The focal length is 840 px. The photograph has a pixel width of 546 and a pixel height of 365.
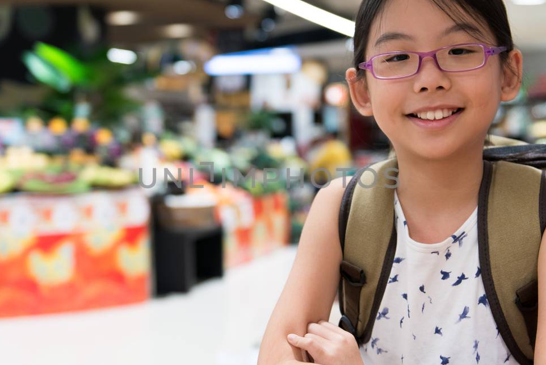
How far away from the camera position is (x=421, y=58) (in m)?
1.36

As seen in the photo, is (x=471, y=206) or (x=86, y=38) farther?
(x=86, y=38)

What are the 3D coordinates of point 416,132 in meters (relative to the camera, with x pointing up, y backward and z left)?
(0.08, -1.37, -0.23)

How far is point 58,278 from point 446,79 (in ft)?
18.0

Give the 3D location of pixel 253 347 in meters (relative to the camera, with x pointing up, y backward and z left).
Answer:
(-0.51, -2.59, 0.06)

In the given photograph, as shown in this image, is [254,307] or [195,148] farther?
[195,148]

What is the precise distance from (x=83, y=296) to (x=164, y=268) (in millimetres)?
964

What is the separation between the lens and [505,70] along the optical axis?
1.47m

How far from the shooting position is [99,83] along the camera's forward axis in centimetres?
760

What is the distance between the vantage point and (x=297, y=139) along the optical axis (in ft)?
51.3

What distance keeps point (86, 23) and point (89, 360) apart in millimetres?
6011

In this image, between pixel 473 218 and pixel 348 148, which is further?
pixel 348 148

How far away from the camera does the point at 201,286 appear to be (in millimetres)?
7668

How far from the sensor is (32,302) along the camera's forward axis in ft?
20.8

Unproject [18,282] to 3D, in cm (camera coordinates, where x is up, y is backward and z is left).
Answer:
(-75, -631, 191)

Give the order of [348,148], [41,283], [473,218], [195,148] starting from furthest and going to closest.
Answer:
[348,148]
[195,148]
[41,283]
[473,218]

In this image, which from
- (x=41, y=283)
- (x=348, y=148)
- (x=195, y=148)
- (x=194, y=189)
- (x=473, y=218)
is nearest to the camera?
(x=473, y=218)

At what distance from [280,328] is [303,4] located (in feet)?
23.6

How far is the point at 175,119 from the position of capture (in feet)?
45.8

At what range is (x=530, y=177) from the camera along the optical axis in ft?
4.63

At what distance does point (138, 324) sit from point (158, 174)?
183cm

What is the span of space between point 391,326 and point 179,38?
1345 cm

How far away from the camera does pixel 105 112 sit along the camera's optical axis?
7.70 metres
